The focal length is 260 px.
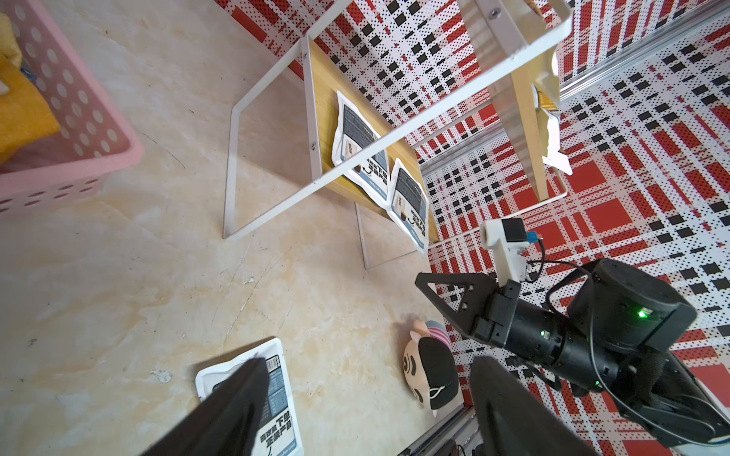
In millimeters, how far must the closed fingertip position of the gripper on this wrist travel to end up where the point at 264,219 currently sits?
222

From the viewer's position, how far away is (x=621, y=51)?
0.700 m

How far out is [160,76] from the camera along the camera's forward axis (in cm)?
31.7

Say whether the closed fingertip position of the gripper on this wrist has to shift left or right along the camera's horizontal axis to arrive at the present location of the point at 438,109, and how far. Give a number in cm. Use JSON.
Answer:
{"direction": "right", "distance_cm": 4.9}

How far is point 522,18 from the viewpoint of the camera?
15.6 cm

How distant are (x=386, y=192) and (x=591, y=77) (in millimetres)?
837

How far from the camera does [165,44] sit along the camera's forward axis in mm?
339

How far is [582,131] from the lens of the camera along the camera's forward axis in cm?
73.6

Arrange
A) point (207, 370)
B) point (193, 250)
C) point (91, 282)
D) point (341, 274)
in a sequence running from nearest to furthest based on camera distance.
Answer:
point (91, 282), point (207, 370), point (193, 250), point (341, 274)

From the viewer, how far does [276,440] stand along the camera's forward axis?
0.268m

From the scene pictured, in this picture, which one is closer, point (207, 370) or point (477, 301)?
point (207, 370)

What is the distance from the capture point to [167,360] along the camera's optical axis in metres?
0.229

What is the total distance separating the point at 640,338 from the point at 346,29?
0.669 m

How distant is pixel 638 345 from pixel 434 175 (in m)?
0.812

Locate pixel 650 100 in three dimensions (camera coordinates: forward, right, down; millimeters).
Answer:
(663, 731, -304)

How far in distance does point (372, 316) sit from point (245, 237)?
274 mm

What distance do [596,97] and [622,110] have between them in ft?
0.250

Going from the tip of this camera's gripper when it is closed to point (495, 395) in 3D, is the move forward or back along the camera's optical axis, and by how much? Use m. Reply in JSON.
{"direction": "back", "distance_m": 0.019}

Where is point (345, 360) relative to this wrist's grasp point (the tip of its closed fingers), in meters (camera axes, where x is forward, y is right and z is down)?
(0.302, -0.036, 0.146)

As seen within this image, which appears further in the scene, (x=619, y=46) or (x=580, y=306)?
(x=619, y=46)

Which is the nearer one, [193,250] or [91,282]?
[91,282]

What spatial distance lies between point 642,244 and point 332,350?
29.52 inches

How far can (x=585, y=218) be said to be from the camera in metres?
0.683

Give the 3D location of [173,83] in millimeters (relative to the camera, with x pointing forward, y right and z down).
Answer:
(328, -251, -171)

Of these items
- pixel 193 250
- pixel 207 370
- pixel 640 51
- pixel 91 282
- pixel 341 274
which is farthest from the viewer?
pixel 640 51

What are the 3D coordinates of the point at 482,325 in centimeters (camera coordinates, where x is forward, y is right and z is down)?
(26.4, 11.7, 9.7)

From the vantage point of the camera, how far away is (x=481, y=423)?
0.089 metres
